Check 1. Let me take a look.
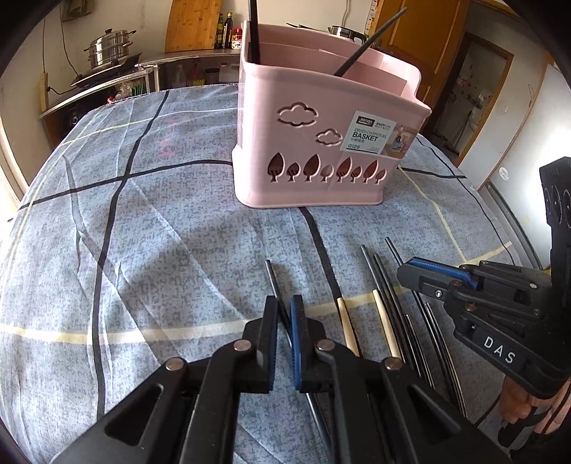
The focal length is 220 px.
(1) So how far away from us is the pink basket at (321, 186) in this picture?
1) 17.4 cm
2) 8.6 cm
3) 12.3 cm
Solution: 1)
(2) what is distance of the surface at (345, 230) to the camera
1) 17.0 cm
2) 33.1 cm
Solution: 1)
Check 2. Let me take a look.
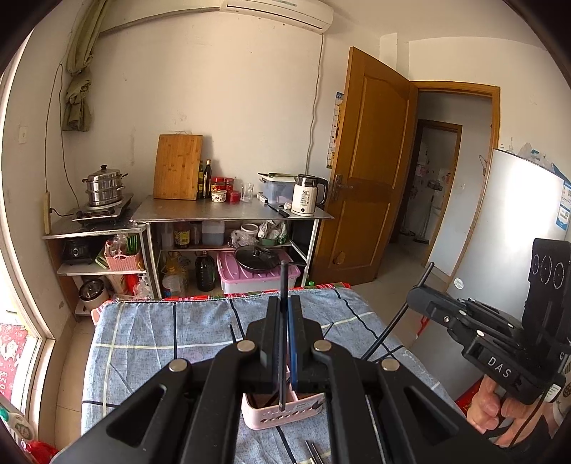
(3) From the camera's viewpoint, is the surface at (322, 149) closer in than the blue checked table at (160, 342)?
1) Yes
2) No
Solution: 2)
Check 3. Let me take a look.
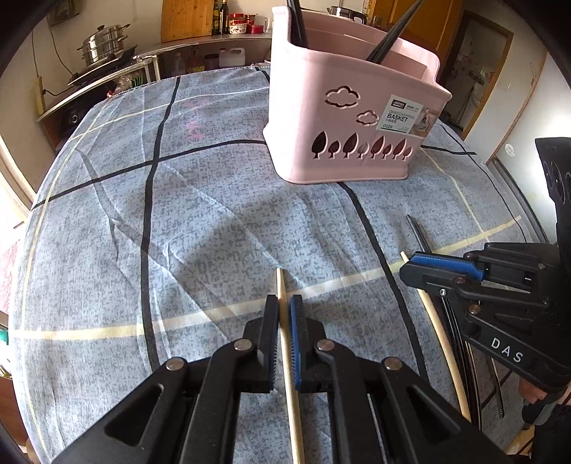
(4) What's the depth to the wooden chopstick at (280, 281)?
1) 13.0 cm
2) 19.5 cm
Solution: 1)
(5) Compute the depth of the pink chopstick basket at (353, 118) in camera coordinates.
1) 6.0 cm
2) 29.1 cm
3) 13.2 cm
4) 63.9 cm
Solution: 3)
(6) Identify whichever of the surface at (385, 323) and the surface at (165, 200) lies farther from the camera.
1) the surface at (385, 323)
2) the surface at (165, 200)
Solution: 2)
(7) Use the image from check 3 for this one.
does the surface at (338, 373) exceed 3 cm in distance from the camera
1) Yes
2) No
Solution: 1)
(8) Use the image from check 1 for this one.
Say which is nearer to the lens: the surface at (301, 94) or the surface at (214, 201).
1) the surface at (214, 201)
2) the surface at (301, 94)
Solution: 2)
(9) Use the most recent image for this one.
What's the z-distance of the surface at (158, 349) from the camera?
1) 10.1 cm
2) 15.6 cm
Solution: 1)
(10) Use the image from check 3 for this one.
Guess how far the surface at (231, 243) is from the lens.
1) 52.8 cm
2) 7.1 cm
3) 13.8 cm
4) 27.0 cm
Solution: 3)
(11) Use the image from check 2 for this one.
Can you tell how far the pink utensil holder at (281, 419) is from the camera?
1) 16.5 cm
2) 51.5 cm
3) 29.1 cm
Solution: 3)
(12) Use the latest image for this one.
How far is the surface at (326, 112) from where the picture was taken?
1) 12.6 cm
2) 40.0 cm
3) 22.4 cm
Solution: 1)
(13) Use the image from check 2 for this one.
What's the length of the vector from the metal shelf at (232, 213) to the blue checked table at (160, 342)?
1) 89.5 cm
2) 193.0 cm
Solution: 1)
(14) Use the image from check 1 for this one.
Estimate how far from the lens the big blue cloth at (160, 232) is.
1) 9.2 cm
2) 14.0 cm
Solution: 2)
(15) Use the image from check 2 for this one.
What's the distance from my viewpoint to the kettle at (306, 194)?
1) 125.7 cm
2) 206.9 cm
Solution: 1)
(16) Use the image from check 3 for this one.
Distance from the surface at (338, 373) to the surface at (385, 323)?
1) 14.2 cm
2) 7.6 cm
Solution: 2)
